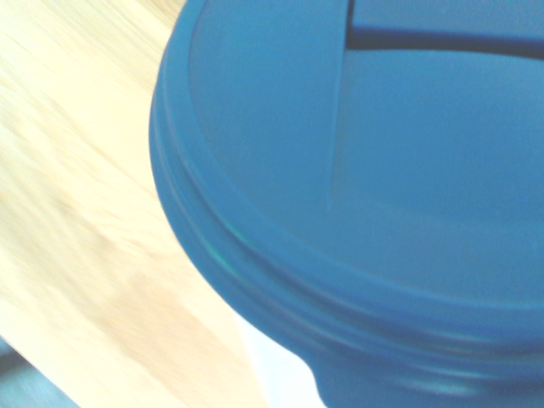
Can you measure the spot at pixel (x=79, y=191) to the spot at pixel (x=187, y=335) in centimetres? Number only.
13.7

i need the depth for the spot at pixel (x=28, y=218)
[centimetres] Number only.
39.1

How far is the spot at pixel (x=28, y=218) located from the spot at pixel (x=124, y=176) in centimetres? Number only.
7.7

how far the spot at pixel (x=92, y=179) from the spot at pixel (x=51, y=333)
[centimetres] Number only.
11.8

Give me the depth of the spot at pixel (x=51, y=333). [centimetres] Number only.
38.6

